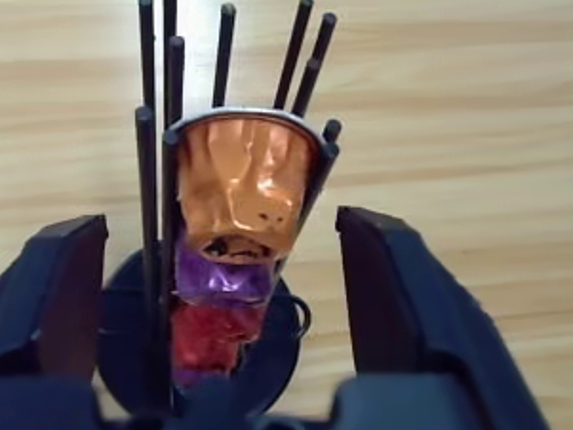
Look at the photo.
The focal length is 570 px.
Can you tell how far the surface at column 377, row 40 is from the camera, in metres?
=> Approximately 0.433m
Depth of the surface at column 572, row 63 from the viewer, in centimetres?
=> Approximately 46.1cm
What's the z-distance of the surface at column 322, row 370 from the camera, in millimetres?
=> Approximately 303mm
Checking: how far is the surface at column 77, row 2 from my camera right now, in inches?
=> Approximately 15.6in
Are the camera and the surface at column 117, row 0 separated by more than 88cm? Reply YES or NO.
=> NO
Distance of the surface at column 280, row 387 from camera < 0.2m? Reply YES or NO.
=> NO
